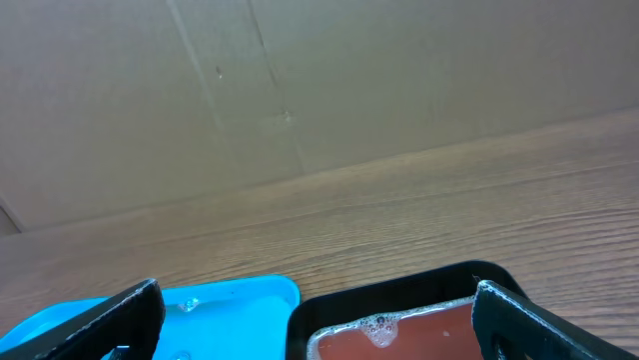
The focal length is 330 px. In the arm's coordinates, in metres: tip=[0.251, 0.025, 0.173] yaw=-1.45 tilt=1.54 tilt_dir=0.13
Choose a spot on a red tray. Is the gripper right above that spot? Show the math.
Red tray: pixel (315, 320)
Going straight down, the gripper lands: below the picture
Gap right in the picture ≈ -0.050 m
Gap up in the picture ≈ 0.137 m
Picture right, in the arm's axes = (cos(yaw), sin(yaw)) = (cos(-1.45), sin(-1.45)) = (0.121, -0.993)
Picture up, in the arm's axes = (-sin(yaw), cos(yaw)) = (0.993, 0.121)
Move = gap right × picture right + gap up × picture up = -0.050 × (0.121, -0.993) + 0.137 × (0.993, 0.121) = (0.130, 0.066) m
New position = tip + move = (0.251, 0.025) + (0.130, 0.066) = (0.381, 0.091) m
Length of the move = √(0.130² + 0.066²) = 0.146 m
Lined up (within 0.02 m)? 0.146 ≥ 0.02, so no
